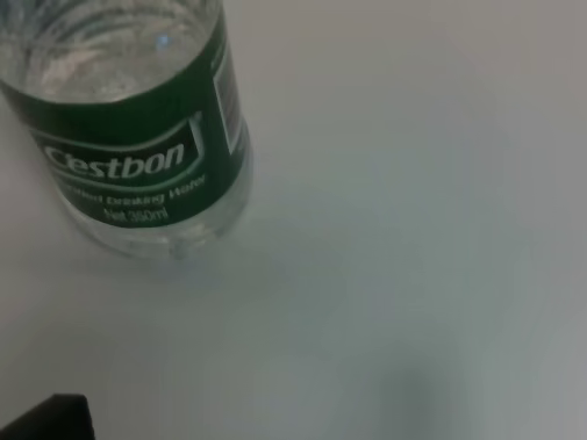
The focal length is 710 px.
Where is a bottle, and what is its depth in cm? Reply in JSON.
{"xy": [134, 129], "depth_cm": 15.6}
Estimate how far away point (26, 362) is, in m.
0.193
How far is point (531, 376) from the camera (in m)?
0.208
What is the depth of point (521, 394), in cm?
20.5
